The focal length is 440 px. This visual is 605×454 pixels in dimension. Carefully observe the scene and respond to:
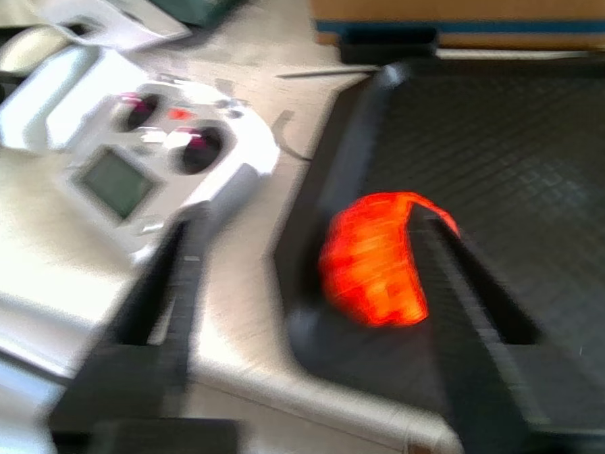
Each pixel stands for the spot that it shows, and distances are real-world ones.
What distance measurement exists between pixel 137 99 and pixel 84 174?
90 millimetres

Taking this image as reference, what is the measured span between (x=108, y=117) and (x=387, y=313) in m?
0.319

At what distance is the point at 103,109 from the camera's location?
42.7 centimetres

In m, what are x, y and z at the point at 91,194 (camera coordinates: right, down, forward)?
(-0.180, -0.027, 0.360)

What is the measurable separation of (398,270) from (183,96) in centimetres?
25.2

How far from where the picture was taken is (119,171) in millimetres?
369

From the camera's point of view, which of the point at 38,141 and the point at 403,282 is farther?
the point at 38,141

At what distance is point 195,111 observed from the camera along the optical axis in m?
0.381

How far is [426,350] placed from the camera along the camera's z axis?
28.5cm

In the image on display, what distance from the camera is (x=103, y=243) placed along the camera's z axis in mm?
394

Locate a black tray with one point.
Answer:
(548, 185)

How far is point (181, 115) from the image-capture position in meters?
0.383

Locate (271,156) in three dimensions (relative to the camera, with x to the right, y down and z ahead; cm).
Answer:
(-2.9, -6.5, 40.4)

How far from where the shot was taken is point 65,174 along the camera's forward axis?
15.02 inches

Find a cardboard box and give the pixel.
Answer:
[473,9]

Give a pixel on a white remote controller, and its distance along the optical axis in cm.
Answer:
(155, 151), 37.1 cm

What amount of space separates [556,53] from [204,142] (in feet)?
1.109

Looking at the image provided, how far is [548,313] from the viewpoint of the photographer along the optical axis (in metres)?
0.280
